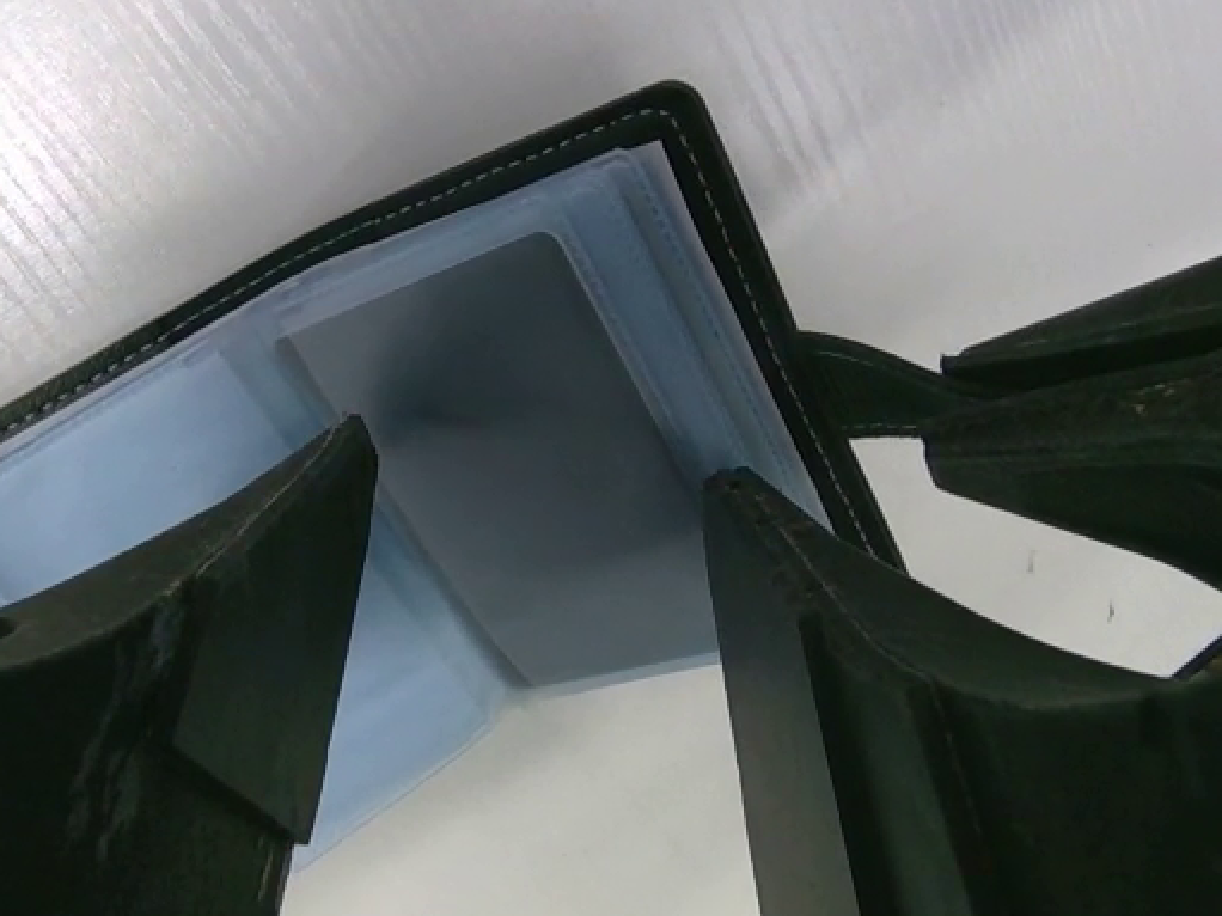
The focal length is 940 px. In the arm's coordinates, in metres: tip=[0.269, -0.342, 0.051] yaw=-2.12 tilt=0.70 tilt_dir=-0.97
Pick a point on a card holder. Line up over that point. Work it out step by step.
Card holder: at (553, 324)
Where the gripper would land: (525, 473)
Error right in the picture ≈ 0.003 m
Error up in the picture ≈ 0.026 m
Picture right, in the arm's axes = (cos(yaw), sin(yaw)) = (cos(-2.12), sin(-2.12)) = (-0.522, -0.853)
Picture up, in the arm's axes = (-sin(yaw), cos(yaw)) = (0.853, -0.522)
Move = error right * picture right + error up * picture up = 0.003 * (-0.522, -0.853) + 0.026 * (0.853, -0.522) = (0.021, -0.016) m
New position = tip + move = (0.269, -0.342) + (0.021, -0.016) = (0.290, -0.358) m
Distance to move = sqrt(0.021^2 + (-0.016)^2) = 0.026 m
Lined up to begin with (within 0.02 m)? 0.026 >= 0.02, so no
